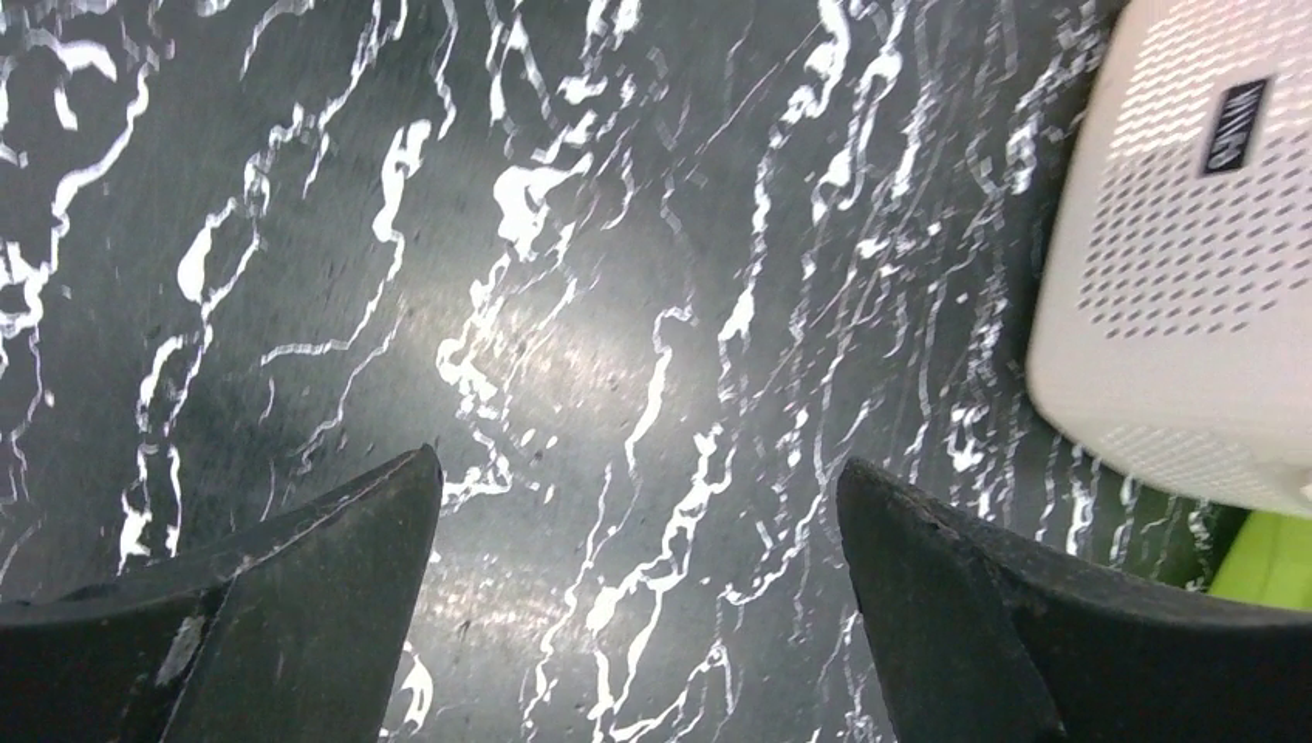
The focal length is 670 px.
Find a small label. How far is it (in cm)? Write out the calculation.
Location: (1241, 101)
Endpoints: (1221, 173), (1247, 82)
Apparent span = sqrt((1247 - 1221)**2 + (173 - 82)**2) = 95 px
True span ~ 5.5 cm
Depth = focal length * true span / apparent span = 670 * 5.5 / 95 = 38.8 cm
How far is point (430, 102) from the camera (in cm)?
28.4
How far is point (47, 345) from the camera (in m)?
0.230
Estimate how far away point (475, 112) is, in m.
0.292
